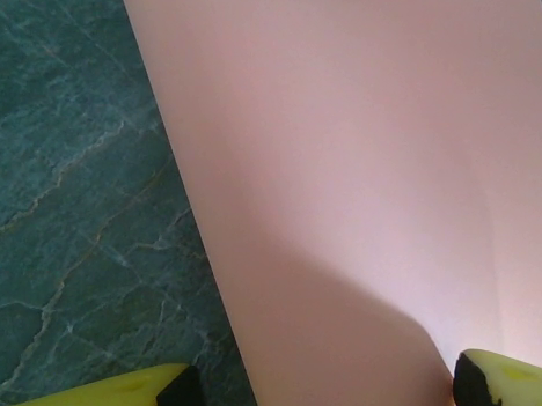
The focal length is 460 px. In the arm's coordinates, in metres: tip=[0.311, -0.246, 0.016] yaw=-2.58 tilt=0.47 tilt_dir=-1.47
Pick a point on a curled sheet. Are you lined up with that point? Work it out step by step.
Curled sheet: at (359, 90)
Going straight down, the gripper lands at: (324, 375)
Offset right in the picture ~ 0.008 m
Offset up in the picture ~ 0.058 m
Picture right, in the arm's axes = (cos(yaw), sin(yaw)) = (cos(-2.58), sin(-2.58)) = (-0.846, -0.533)
Picture up, in the arm's axes = (-sin(yaw), cos(yaw)) = (0.533, -0.846)
Move = offset right * picture right + offset up * picture up = 0.008 * (-0.846, -0.533) + 0.058 * (0.533, -0.846) = (0.024, -0.053) m
New position = tip + move = (0.311, -0.246) + (0.024, -0.053) = (0.335, -0.299) m
Distance to move = sqrt(0.024**2 + (-0.053)**2) = 0.058 m
Lined up (within 0.02 m)? 0.058 >= 0.02, so no
